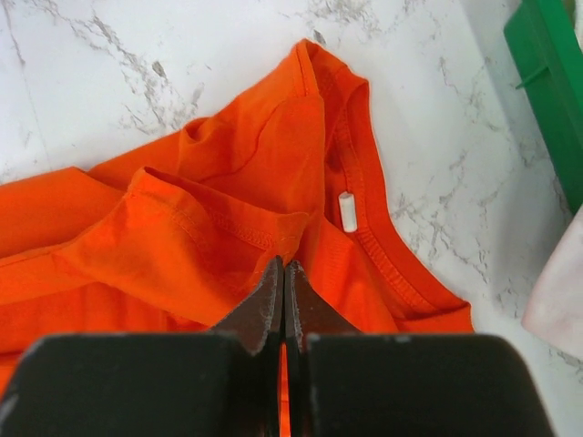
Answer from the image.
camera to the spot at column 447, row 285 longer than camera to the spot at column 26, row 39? No
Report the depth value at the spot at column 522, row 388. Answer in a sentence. From the lens, the spot at column 522, row 388 is about 1.2 inches away.
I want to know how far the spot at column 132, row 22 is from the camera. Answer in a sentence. The spot at column 132, row 22 is at a depth of 11.2 inches.
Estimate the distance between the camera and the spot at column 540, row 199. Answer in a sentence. The camera sees the spot at column 540, row 199 at a depth of 9.6 inches.
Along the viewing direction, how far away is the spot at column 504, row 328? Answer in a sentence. In this image, the depth of the spot at column 504, row 328 is roughly 9.6 inches.
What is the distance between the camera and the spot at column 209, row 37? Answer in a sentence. Along the camera's viewing axis, the spot at column 209, row 37 is 10.9 inches out.
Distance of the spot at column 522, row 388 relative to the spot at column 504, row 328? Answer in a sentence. A string stretched from the spot at column 504, row 328 to the spot at column 522, row 388 would measure 10.1 inches.
